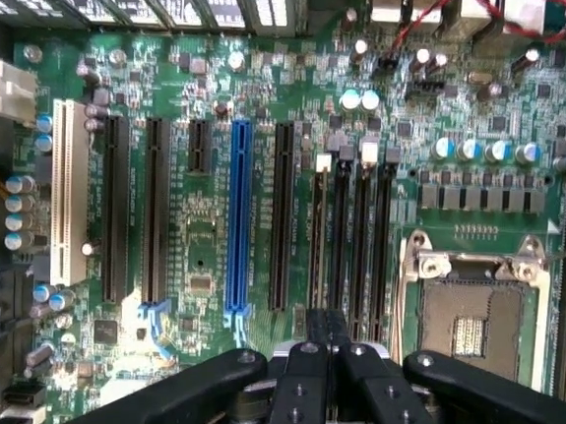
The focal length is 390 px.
How much is the distance from pixel (48, 327) to pixel (28, 65) in cm?
12.9 cm
From where this photo was taken, how far away is the motherboard at (215, 267) in cm?
19.2 cm
how far away is the motherboard at (215, 267) from pixel (41, 162)
In cm, please.
9.7 cm
How far into the scene is pixel (128, 329), counting from the camera in cm?
19.5 cm
pixel (48, 327) further than 12 cm from cam
(Y/N)
Y
How far does the camera sit from pixel (123, 14) in cm?
17.5 cm
depth of pixel (68, 90)
In cm, please.
18.9 cm
What's the camera depth reading for pixel (41, 162) in cm?
18.7 cm
